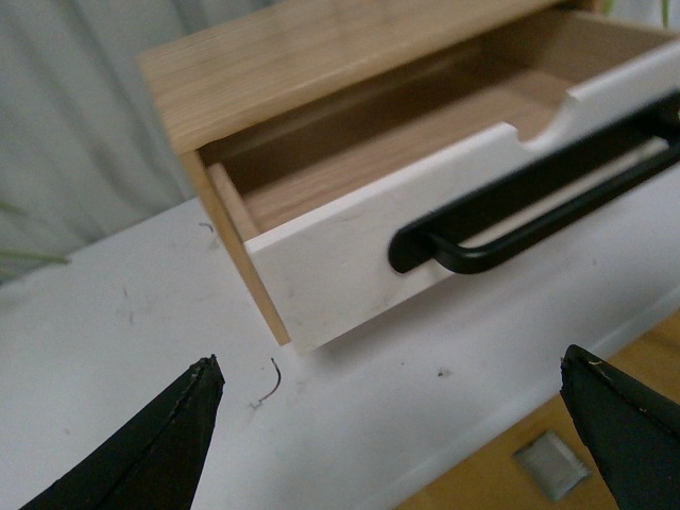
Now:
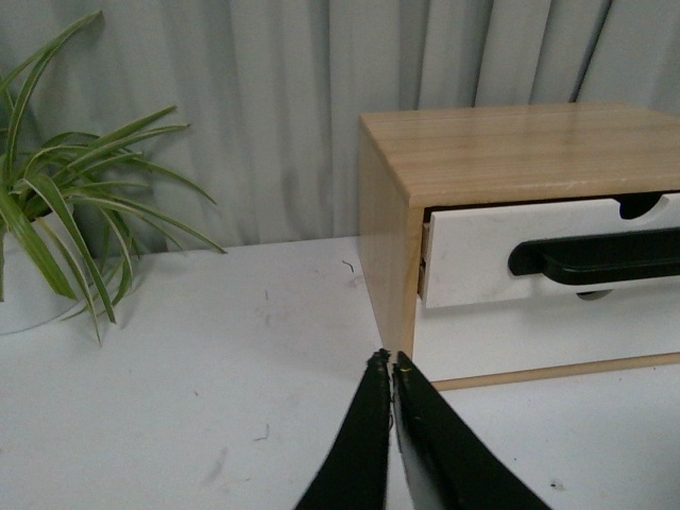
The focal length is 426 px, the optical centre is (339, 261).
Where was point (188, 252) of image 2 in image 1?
[24, 276]
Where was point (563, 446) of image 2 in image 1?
[446, 334]
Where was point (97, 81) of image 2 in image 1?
out of view
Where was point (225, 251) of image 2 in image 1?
[68, 259]
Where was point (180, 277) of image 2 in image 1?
[22, 309]
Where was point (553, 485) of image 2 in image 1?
[440, 374]
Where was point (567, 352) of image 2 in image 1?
hidden
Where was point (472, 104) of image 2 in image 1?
[268, 3]
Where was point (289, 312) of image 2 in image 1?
[153, 302]
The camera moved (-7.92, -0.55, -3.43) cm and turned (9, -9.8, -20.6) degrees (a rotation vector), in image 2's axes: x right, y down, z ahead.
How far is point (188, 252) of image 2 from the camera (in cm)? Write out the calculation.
In image 1: (24, 276)
Lens distortion: small
With the camera's turn undone = (24, 276) rotated by (-9, 9.8, 20.6) degrees = (126, 248)
Parallax in x = 126 − 188 = -62 px
Pixels from centre = 126 − 339 = -213 px
Depth = (focal length × move right − pixels from centre × move ahead) ÷ parallax = (426 × (-7.92) − (-213) × (-3.43)) ÷ (-62) = (-3373.92 − 730.59) ÷ (-62) = -4104.51 ÷ (-62) = 66.2 cm
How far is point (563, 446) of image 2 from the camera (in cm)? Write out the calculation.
In image 1: (446, 334)
Lens distortion: small
With the camera's turn undone = (446, 334) rotated by (-9, 9.8, 20.6) degrees = (484, 461)
Parallax in x = 484 − 563 = -79 px
Pixels from centre = 484 − 339 = 145 px
Depth = (focal length × move right − pixels from centre × move ahead) ÷ parallax = (426 × (-7.92) − 145 × (-3.43)) ÷ (-79) = (-3373.92 − (-497.35)) ÷ (-79) = -2876.57 ÷ (-79) = 36.4 cm
